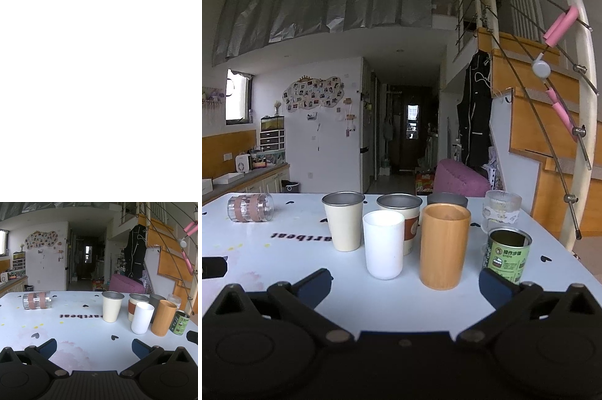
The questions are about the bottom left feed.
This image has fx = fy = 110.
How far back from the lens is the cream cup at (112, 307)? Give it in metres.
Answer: Estimated at 0.40 m.
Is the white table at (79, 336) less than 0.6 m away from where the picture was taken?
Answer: Yes
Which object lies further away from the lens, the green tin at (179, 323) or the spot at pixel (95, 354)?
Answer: The farther one is the green tin at (179, 323).
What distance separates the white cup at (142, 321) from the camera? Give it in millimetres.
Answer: Approximately 343 mm.
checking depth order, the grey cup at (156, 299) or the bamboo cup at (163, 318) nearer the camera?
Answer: The bamboo cup is nearer the lens.
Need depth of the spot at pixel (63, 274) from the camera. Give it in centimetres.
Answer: 281 cm from the camera.
